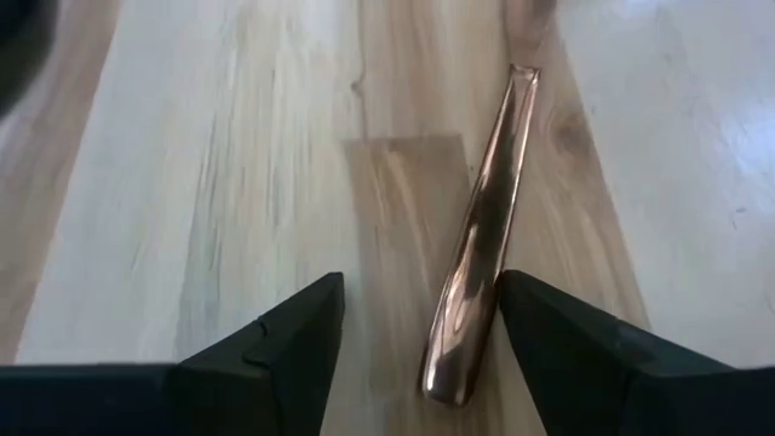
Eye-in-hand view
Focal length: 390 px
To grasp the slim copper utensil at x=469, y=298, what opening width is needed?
From the image, the width of the slim copper utensil at x=469, y=298 is estimated at 1.3 centimeters.
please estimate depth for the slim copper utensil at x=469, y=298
The slim copper utensil at x=469, y=298 is at a depth of 10.5 centimeters.
